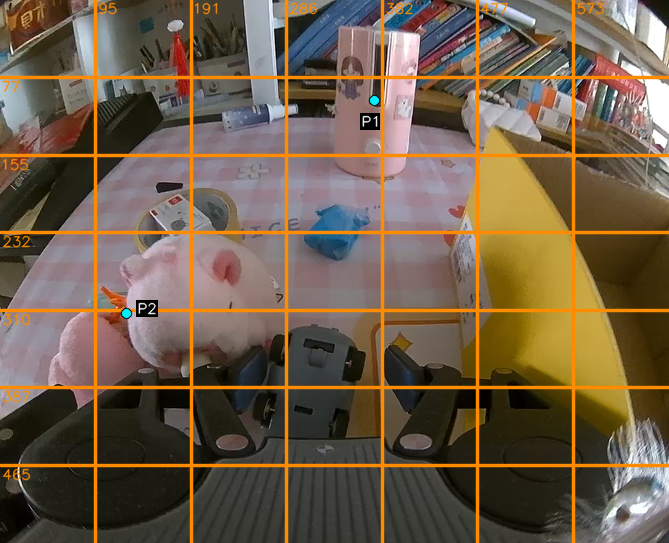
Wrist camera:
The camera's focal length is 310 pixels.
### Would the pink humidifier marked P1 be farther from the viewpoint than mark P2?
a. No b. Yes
b.

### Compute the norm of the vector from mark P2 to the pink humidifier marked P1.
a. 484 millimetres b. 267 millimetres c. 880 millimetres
b.

